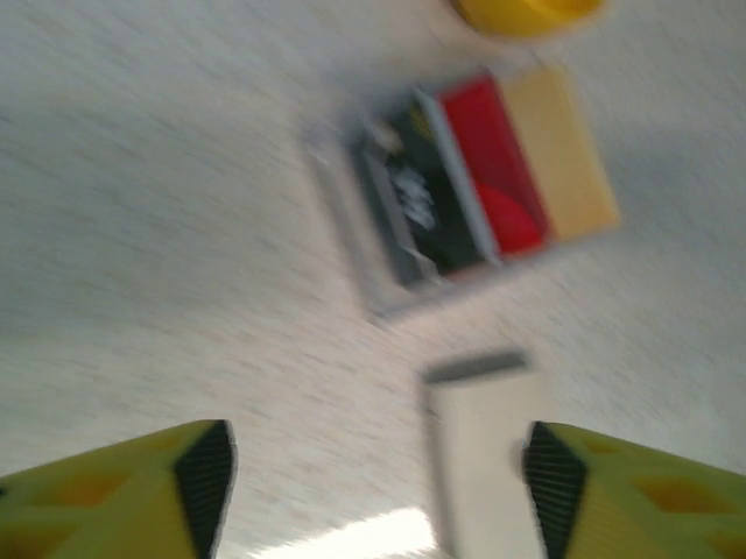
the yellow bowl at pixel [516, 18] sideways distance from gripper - Right by 78 millimeters.
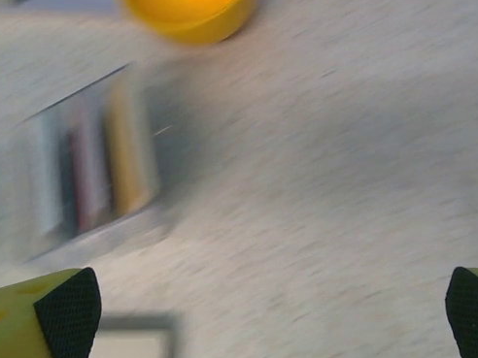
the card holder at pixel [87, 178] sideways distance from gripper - Left by 108 millimeters.
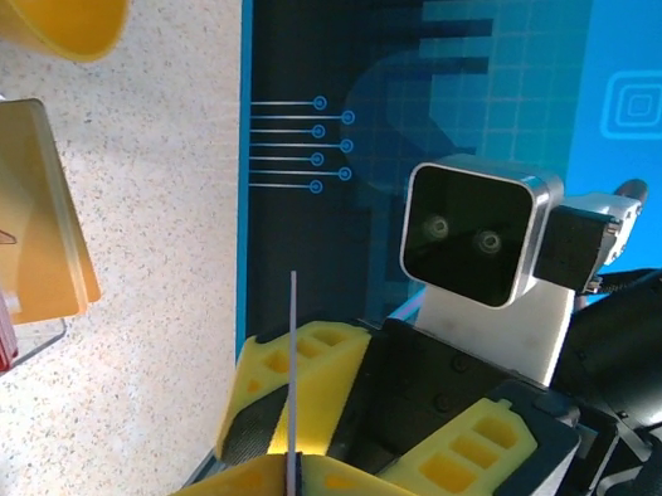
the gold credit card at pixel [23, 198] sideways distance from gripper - Left by 104 millimeters.
